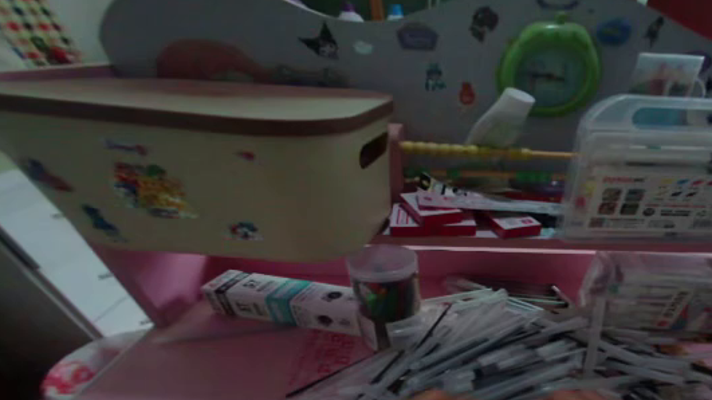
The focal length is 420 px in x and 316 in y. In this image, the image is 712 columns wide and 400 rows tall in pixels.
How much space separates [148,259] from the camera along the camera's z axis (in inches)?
18.96

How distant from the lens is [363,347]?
0.418 meters

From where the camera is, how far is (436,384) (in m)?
0.312

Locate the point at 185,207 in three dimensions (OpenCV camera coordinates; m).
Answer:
(-0.104, 0.011, 0.323)

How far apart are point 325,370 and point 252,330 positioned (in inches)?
4.43

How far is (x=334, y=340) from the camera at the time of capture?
1.432 ft

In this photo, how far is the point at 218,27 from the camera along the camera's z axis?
44.6 centimetres

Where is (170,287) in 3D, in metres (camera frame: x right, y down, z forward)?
(-0.188, 0.127, 0.505)

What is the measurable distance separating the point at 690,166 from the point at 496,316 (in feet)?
0.793

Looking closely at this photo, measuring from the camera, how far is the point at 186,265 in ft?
1.749

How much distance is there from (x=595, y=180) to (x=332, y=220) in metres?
0.205

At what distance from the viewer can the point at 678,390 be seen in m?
0.269

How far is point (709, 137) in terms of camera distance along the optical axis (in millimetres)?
272

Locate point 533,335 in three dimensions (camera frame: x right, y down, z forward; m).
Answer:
(0.156, 0.161, 0.336)

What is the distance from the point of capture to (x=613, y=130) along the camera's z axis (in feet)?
0.930
